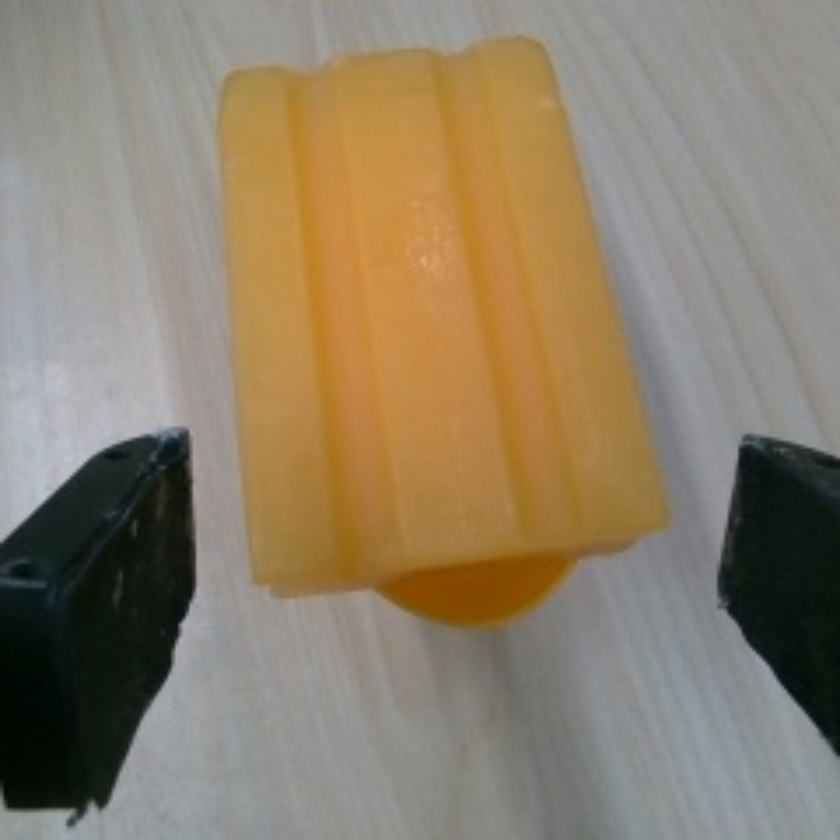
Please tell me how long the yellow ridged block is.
~0.118 meters.
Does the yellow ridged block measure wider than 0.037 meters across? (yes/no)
Yes.
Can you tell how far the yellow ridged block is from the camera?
~0.131 meters.
